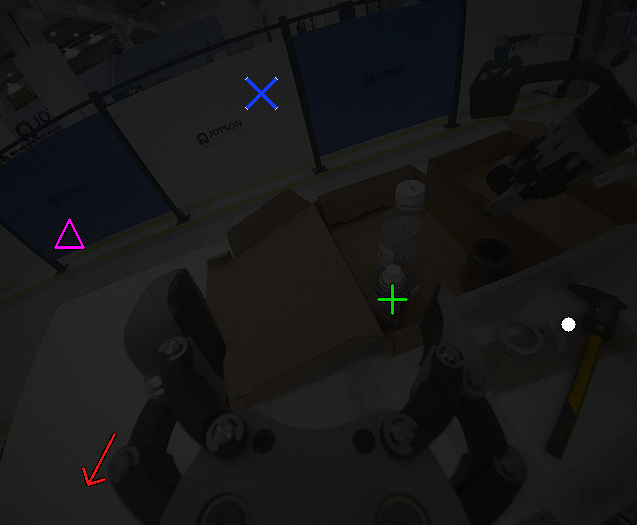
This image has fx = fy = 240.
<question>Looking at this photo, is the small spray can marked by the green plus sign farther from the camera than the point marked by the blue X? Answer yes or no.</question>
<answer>no</answer>
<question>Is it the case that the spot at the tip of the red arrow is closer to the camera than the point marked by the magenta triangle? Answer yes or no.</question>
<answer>yes</answer>
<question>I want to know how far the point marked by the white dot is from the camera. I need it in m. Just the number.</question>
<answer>0.291</answer>
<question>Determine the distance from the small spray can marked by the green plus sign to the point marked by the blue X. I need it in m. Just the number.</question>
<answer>2.236</answer>
